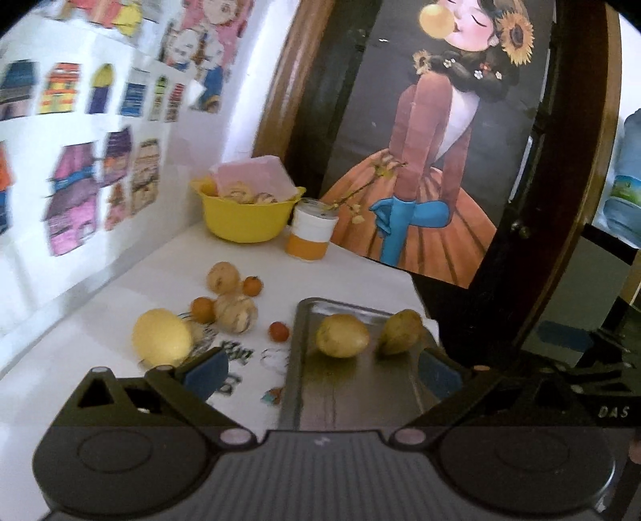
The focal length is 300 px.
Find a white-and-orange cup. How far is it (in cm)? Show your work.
Pixel: (311, 234)
Endpoints: (301, 259), (320, 201)
Span in pixels = sqrt((320 - 301)^2 + (259 - 201)^2) = 61 px
Real span: about 11.5 cm
Distance = focal length * real span / span in pixels = 300 * 11.5 / 61 = 56.6 cm
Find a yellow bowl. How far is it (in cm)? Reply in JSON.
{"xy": [244, 220], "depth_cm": 49.0}
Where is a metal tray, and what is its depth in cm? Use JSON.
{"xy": [345, 404], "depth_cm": 28.0}
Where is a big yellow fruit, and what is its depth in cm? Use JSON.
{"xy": [162, 338], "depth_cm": 22.7}
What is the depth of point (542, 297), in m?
0.718
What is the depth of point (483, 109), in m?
0.703
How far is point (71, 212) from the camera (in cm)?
21.1
